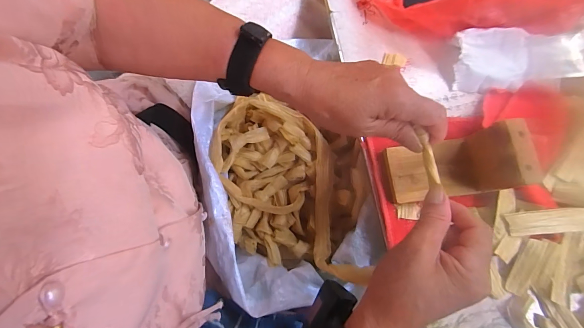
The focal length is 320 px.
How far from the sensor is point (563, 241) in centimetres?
31.6

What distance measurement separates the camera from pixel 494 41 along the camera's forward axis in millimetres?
352

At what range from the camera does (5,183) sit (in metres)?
0.15

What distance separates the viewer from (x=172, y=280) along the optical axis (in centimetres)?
26.6

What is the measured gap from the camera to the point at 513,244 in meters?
0.32

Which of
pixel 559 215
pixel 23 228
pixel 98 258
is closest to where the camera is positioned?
pixel 23 228

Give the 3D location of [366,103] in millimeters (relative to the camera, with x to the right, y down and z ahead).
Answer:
(60, -49, 254)

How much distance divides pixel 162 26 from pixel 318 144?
0.23 meters

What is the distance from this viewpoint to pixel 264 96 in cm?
42.4

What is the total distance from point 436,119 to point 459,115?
136 mm

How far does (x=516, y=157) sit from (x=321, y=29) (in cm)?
31.0

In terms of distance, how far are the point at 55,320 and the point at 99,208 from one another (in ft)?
0.20

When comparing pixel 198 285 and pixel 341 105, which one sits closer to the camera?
pixel 341 105

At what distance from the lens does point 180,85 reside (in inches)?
16.89

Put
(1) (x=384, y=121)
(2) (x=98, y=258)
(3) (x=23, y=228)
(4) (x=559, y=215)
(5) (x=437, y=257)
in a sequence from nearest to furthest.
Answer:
(3) (x=23, y=228)
(2) (x=98, y=258)
(5) (x=437, y=257)
(1) (x=384, y=121)
(4) (x=559, y=215)

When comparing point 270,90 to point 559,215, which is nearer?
point 270,90

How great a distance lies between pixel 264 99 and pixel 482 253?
11.91 inches

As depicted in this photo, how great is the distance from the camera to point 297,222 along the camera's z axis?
0.43 m

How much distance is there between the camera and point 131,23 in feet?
0.84

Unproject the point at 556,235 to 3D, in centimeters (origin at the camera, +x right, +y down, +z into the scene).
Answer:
(26.5, 7.1, 31.6)

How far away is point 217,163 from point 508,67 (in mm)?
361

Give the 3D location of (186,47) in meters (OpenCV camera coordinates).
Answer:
(-0.087, -0.097, 0.261)

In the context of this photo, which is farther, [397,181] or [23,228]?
[397,181]
